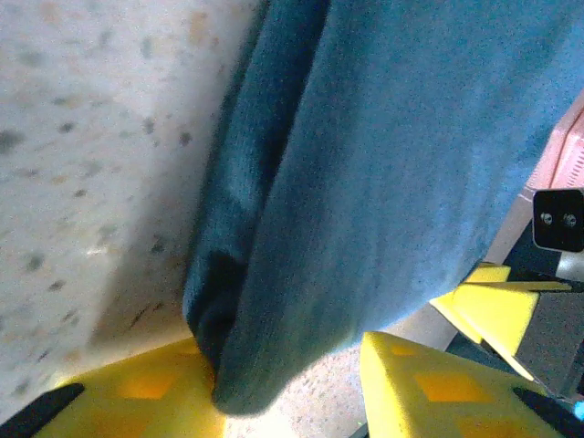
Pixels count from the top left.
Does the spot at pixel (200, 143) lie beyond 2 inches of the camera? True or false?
True
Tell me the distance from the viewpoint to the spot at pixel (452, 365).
2.8 inches
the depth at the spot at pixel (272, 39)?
2.5 inches
